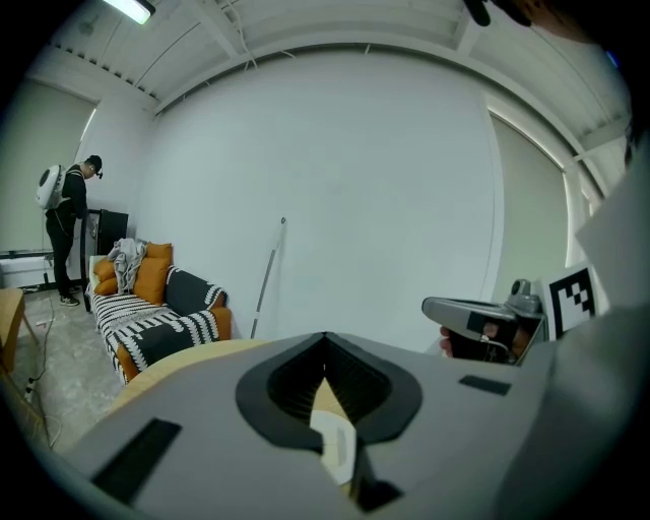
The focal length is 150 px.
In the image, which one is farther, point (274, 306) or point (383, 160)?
point (274, 306)

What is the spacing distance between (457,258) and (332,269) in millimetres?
644

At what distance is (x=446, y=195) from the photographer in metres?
0.62

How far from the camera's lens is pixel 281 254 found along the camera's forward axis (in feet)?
2.61

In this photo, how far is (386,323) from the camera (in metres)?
0.72

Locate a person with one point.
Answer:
(66, 202)

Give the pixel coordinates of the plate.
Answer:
(337, 447)

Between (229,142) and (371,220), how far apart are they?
1.13 m

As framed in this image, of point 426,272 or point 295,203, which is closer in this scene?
point 426,272

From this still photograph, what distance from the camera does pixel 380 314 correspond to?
2.361 ft

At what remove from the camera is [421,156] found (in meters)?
0.63

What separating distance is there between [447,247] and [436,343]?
52.5 cm

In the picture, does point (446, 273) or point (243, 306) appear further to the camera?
point (243, 306)

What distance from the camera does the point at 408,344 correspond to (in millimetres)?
700

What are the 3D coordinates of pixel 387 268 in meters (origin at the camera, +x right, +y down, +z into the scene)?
(0.299, 0.046, 0.703)

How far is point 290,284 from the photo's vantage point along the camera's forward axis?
2.610ft

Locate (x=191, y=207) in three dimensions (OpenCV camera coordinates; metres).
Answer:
(-1.022, -0.394, 0.920)

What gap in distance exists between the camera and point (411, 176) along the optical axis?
2.136ft

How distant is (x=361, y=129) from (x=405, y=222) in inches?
22.36
